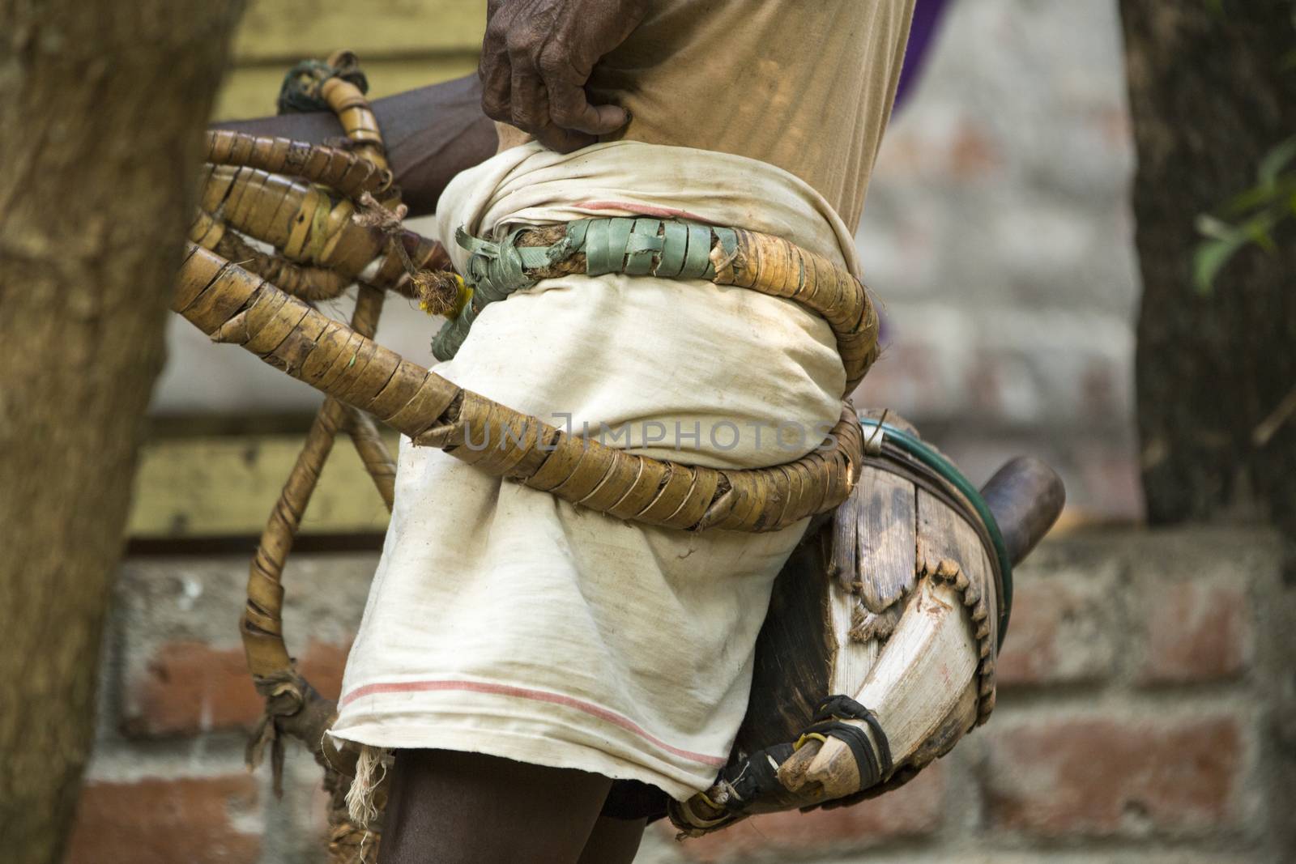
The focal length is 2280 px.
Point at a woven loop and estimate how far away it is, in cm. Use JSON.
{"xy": [669, 261], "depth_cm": 147.3}
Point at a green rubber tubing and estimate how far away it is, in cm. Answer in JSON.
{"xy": [965, 492], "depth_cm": 166.9}
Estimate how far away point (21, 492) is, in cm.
104.8
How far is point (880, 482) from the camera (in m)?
1.635
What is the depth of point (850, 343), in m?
1.569
